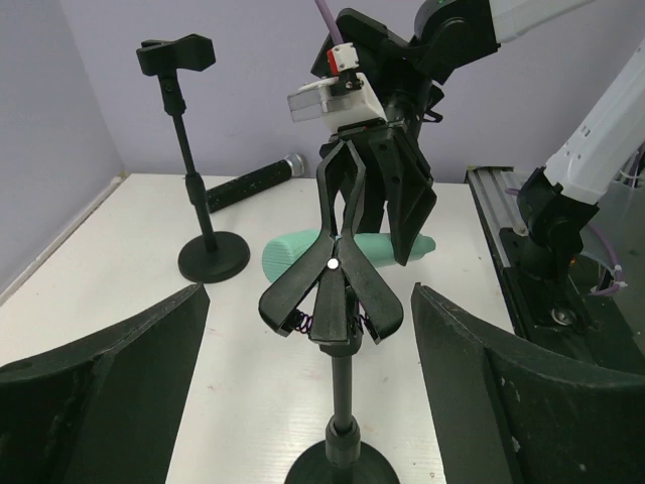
> Need to know the nearer one: the point at (x=21, y=208) or the point at (x=482, y=41).
The point at (x=482, y=41).
> Which is further off, the point at (x=530, y=183) or the point at (x=194, y=41)?
The point at (x=530, y=183).
> Is the point at (x=86, y=51) set back farther from the camera than the point at (x=206, y=364)? (yes/no)
Yes.
> What depth would a depth sensor at the camera report for the point at (x=4, y=195)? A rough figure will do.
582 millimeters.
